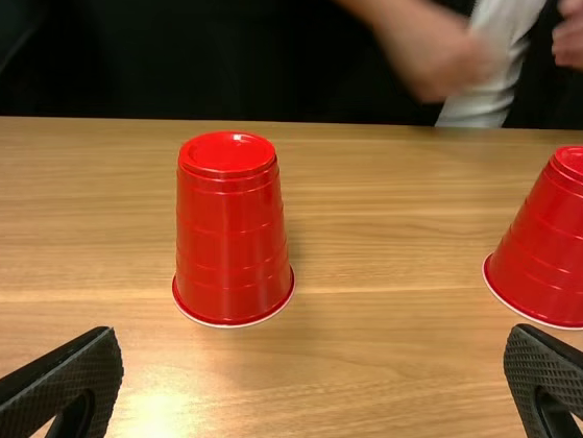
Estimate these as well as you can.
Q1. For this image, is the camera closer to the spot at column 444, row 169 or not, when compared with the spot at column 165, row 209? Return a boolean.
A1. False

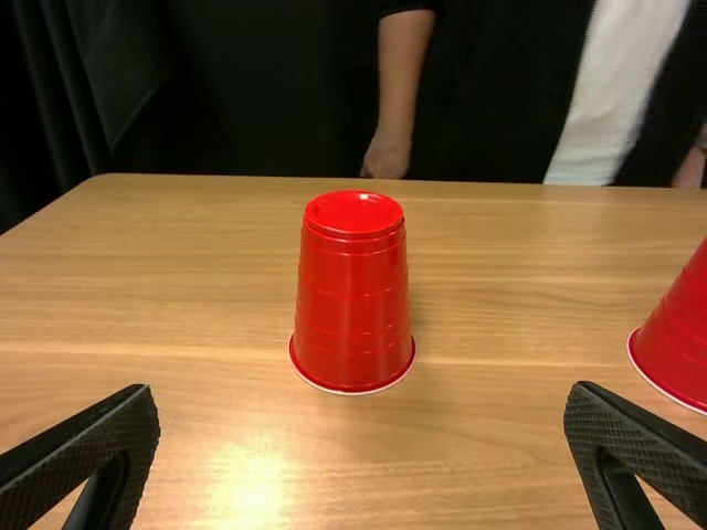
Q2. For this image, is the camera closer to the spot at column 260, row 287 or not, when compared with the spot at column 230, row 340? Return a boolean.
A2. False

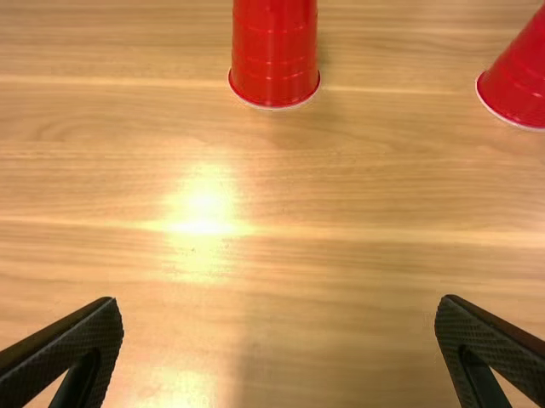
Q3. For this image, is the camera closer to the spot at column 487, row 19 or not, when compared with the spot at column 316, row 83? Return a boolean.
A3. False

